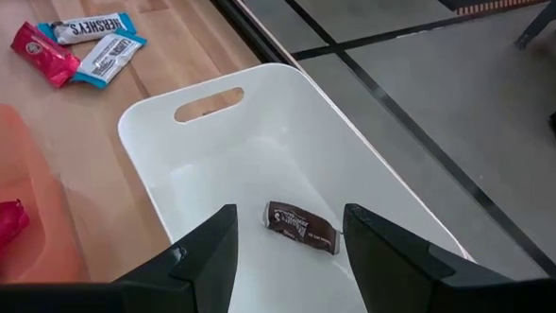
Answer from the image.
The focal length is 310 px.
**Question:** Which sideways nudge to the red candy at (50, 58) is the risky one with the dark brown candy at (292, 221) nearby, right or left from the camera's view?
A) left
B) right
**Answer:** B) right

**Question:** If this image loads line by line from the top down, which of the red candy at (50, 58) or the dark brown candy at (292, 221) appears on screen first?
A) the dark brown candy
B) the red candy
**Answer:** B) the red candy

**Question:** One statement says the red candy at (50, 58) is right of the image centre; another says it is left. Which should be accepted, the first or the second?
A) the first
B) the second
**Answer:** B) the second

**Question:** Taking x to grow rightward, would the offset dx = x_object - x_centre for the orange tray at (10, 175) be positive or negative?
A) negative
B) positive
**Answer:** A) negative

